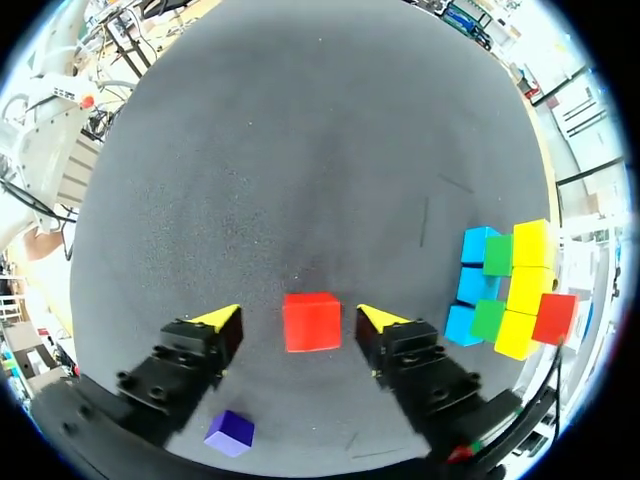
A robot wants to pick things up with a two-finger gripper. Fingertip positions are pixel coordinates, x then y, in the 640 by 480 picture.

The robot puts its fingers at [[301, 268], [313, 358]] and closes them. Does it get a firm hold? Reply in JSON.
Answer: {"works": true}

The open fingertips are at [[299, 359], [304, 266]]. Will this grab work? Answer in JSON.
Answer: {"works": true}

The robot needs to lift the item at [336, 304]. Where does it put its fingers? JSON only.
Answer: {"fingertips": [[268, 317], [350, 313]]}

